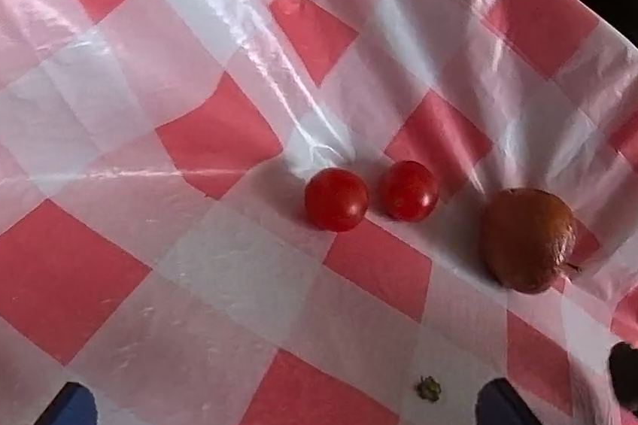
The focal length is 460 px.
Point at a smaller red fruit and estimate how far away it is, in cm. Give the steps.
Position in the image: (337, 194)
Endpoints: (305, 199), (369, 199)
Size in the image = 369 − 305 = 64 px
True size ≈ 3.1 cm
Depth = focal length × true size / size in the image = 460 × 3.1 / 64 = 22.3 cm
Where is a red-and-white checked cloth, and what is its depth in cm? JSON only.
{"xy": [28, 58], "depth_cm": 13.1}
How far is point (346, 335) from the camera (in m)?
0.19
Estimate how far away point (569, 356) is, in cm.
25.2
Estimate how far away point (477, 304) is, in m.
0.25
